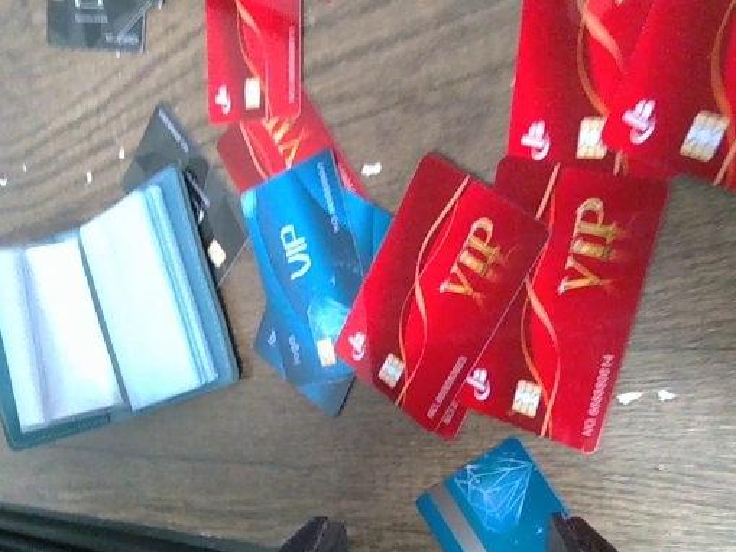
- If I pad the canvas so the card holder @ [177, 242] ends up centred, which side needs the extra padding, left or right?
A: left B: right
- A
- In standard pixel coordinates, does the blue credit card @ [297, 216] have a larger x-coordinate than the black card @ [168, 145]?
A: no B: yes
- B
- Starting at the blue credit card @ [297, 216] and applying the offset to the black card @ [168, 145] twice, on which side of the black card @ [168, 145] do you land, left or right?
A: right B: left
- B
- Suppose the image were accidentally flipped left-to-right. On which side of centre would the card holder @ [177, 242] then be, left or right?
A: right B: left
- A
